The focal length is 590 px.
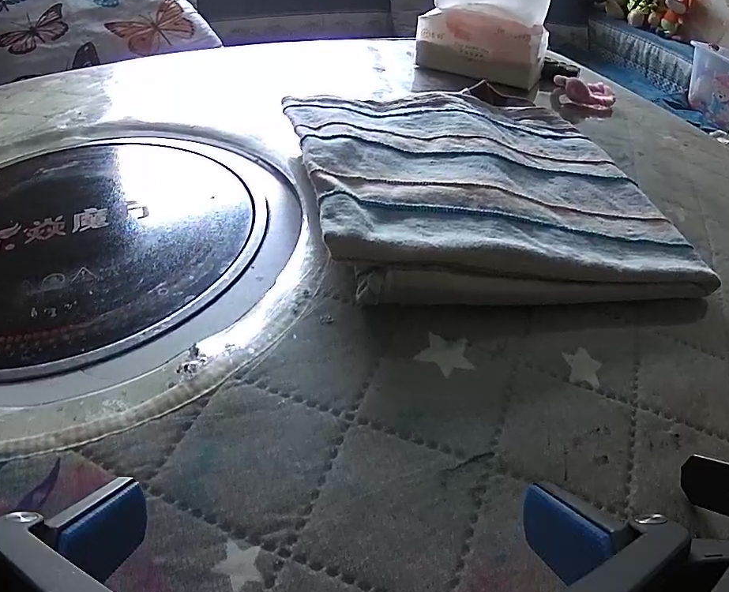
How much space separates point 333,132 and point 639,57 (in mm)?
2101

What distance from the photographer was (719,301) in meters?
0.28

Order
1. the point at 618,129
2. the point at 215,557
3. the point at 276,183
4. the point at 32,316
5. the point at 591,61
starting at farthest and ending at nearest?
the point at 591,61 → the point at 618,129 → the point at 276,183 → the point at 32,316 → the point at 215,557

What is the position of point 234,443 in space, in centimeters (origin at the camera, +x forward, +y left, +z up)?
(18.7, 4.3, -4.9)

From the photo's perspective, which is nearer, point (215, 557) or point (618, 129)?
point (215, 557)

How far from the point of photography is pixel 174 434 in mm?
187

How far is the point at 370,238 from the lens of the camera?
232 mm

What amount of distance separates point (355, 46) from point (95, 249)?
0.44m

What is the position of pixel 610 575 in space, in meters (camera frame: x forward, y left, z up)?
(0.074, -0.037, -0.040)

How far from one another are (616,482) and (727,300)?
6.50 inches

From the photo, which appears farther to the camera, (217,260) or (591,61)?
(591,61)

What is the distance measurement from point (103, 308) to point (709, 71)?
2001 mm

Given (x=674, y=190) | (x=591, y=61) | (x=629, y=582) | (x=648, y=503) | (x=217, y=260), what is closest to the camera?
(x=629, y=582)

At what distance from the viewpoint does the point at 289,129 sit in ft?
1.31

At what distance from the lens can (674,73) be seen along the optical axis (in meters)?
1.78

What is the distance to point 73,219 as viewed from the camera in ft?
0.98

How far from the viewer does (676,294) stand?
273mm

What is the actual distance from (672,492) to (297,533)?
0.13 m

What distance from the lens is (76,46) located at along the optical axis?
4.137 ft

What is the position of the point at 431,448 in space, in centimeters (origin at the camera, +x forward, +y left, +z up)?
(19.3, -2.3, -5.1)

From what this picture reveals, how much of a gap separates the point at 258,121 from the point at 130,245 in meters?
0.17

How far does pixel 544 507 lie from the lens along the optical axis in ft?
0.40
